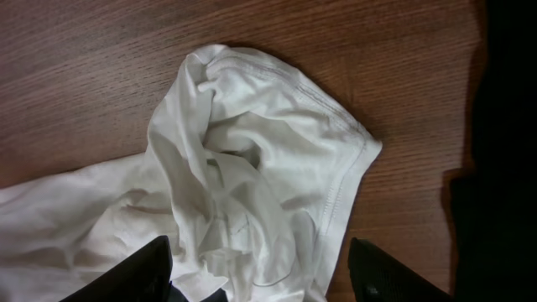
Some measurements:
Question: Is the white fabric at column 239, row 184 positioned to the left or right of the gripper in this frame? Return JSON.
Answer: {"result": "left"}

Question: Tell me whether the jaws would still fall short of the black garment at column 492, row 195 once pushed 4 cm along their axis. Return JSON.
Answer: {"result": true}

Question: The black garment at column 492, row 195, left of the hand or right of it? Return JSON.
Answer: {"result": "right"}

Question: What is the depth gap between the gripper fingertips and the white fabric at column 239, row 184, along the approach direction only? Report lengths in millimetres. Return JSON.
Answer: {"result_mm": 85}

